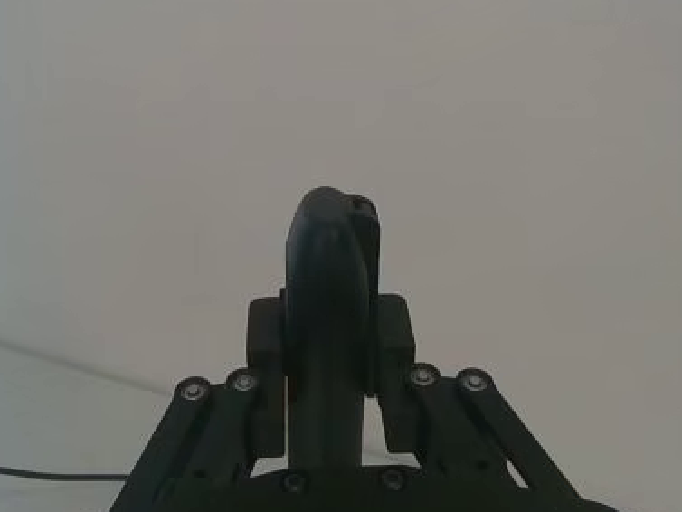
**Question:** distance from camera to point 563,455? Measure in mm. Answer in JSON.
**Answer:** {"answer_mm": 528}

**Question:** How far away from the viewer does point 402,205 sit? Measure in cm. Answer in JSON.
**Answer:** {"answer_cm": 51.1}

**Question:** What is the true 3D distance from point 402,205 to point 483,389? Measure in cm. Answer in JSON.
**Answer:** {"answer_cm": 36.6}

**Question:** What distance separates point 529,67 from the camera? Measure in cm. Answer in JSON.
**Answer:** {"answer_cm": 44.3}

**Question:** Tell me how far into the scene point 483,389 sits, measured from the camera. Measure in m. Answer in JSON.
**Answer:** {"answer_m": 0.150}

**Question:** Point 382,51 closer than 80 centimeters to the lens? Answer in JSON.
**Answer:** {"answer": true}

